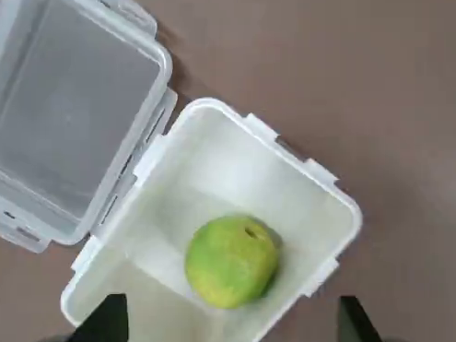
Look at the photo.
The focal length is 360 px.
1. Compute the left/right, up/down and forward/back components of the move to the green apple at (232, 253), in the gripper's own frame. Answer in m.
0.011 m to the left / 0.021 m down / 0.129 m forward
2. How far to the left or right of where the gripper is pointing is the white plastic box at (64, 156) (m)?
0.188 m to the left
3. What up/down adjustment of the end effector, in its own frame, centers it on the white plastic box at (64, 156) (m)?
0.053 m up
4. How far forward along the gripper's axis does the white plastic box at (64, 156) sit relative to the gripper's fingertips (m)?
0.211 m
